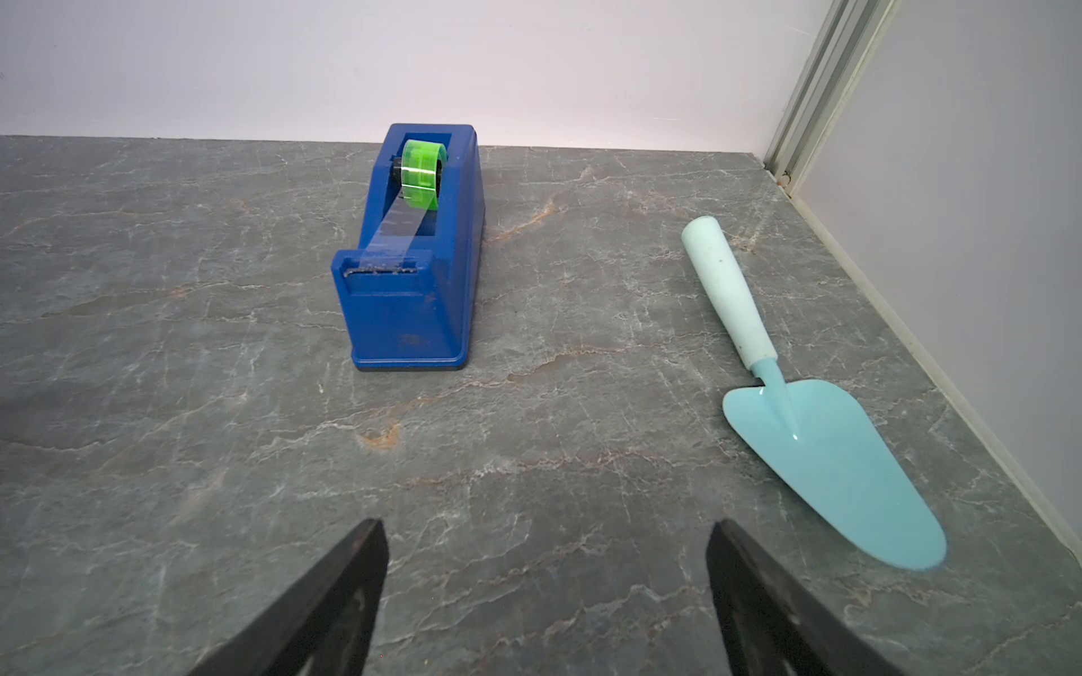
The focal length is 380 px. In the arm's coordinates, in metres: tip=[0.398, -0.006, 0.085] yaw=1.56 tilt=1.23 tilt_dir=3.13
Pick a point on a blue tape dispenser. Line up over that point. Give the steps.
Blue tape dispenser: at (407, 275)
Spot straight below the gripper: (540, 608)
Error right in the image ≈ -0.062 m
Error up in the image ≈ 0.105 m
Image right, in the arm's axes = (cos(yaw), sin(yaw)) = (cos(1.56), sin(1.56)) = (0.011, 1.000)
Image up, in the arm's axes = (-sin(yaw), cos(yaw)) = (-1.000, 0.011)
Move = error right · image right + error up · image up = -0.062 · (0.011, 1.000) + 0.105 · (-1.000, 0.011) = (-0.106, -0.061) m
Goal = tip + move = (0.398, -0.006) + (-0.106, -0.061) = (0.292, -0.067) m
Length of the move = √((-0.106)² + (-0.061)²) = 0.122 m
Lined up already (within 0.02 m)? 0.122 ≥ 0.02, so no
